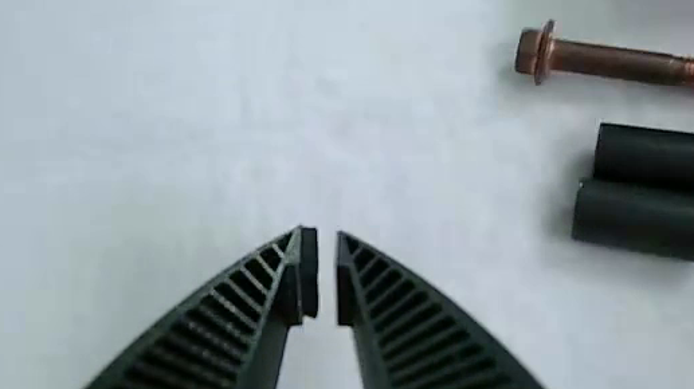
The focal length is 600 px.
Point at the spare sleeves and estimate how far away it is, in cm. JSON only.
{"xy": [663, 161], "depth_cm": 16.0}
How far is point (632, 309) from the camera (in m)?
0.16
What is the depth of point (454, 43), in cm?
21.2
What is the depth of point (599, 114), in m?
0.19
